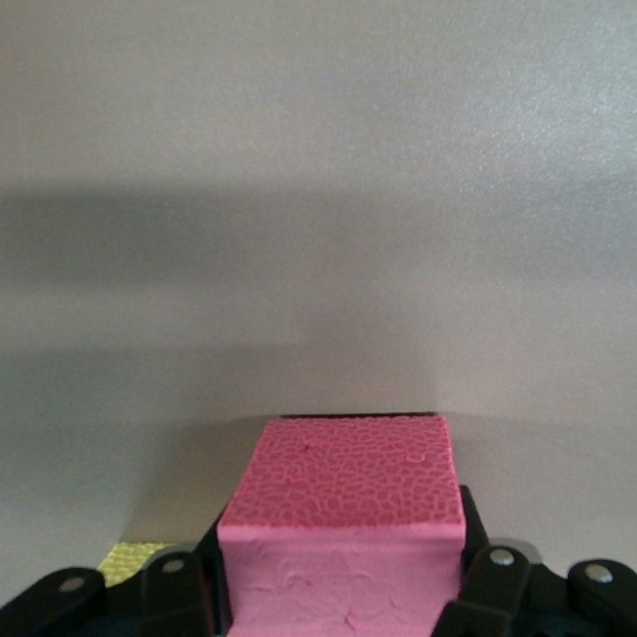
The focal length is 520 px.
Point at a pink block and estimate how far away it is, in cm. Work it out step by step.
Pixel: (343, 525)
Edges: (218, 527), (464, 527)
Size in pixels = 464 - 218 = 246 px
Actual size: about 5.4 cm
Distance = focal length * actual size / size in pixels = 520 * 5.4 / 246 = 11.4 cm
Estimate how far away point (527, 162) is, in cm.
15.4
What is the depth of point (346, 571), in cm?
11.1
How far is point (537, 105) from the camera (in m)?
0.150
